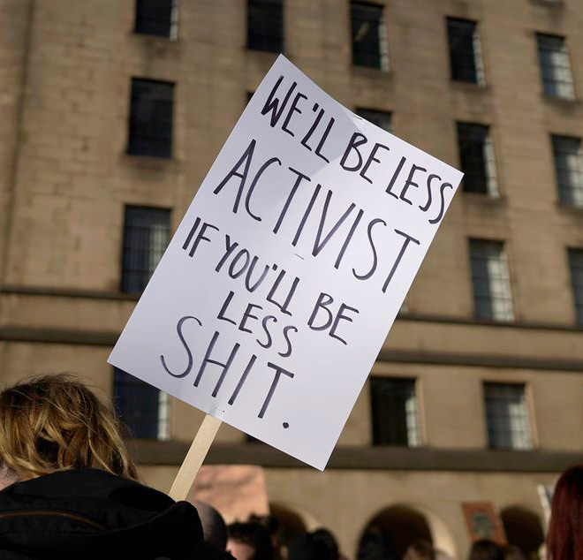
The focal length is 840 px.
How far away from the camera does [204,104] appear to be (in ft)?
67.7

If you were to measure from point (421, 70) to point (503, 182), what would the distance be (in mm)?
3812

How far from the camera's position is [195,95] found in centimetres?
2064

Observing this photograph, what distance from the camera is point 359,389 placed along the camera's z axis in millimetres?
3762

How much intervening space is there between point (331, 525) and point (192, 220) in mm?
15580

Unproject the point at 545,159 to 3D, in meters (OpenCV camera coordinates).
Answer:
(7.04, -3.34, 23.20)

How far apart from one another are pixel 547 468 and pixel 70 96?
14441 millimetres

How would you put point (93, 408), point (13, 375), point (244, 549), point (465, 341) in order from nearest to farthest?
point (93, 408) < point (244, 549) < point (13, 375) < point (465, 341)

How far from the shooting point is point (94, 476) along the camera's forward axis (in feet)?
6.44

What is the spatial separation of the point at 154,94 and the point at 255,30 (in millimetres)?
3556

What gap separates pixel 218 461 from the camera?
57.8ft

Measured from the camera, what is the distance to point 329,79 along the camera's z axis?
22.0 metres

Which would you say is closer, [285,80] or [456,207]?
[285,80]

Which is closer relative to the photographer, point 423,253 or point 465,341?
point 423,253

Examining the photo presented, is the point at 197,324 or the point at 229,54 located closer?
the point at 197,324

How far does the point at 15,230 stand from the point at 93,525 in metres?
17.5

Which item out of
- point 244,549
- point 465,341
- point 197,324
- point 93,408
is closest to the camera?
point 93,408

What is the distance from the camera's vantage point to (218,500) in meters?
14.1

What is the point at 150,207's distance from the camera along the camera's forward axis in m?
19.4

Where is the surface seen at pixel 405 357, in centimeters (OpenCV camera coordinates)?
(270, 184, 1988)

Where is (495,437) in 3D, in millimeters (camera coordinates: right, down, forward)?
(4961, 3825, 20297)

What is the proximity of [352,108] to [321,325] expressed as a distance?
60.9 feet

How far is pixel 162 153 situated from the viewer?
20.2 metres
